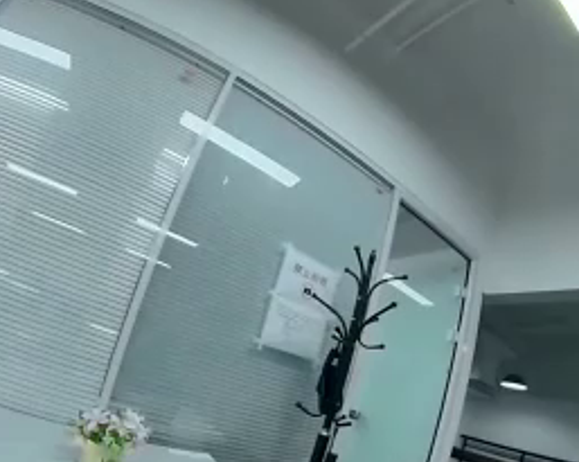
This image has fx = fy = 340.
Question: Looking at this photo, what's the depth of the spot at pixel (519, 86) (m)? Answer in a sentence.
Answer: The spot at pixel (519, 86) has a depth from the camera of 2.434 m.

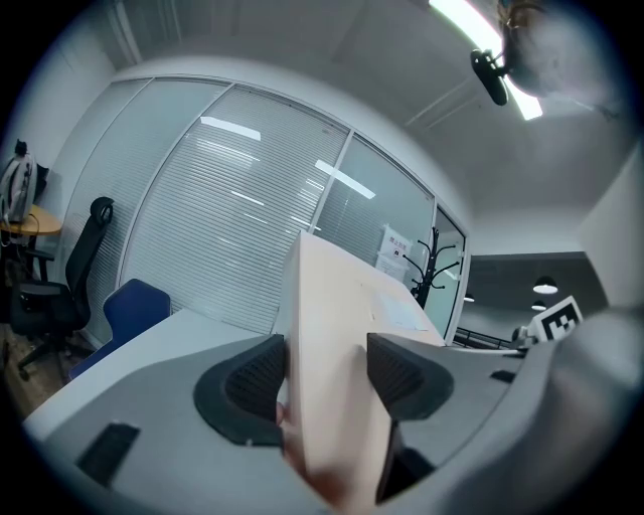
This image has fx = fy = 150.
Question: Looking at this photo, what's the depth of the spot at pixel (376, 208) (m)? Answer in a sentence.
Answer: The spot at pixel (376, 208) has a depth from the camera of 1.060 m.

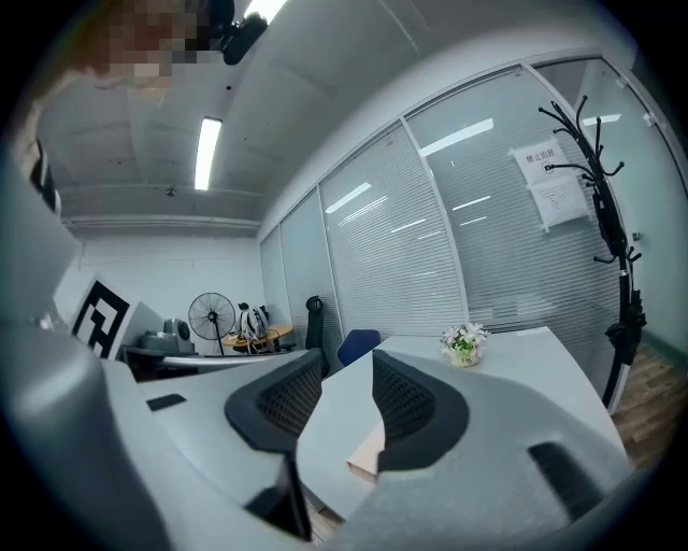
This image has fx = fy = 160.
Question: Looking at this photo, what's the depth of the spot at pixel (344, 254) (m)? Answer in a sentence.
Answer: The spot at pixel (344, 254) has a depth from the camera of 1.454 m.

